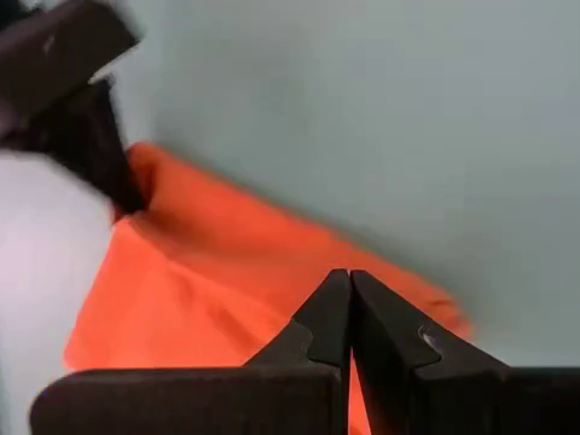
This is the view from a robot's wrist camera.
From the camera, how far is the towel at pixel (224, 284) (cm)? 18.5 centimetres
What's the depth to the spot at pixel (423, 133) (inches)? 5.6 inches
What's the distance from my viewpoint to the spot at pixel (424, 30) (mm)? 142 millimetres
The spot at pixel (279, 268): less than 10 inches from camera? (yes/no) yes
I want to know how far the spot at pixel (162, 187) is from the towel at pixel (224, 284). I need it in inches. 3.1 inches
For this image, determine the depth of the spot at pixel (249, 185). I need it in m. 0.200 metres
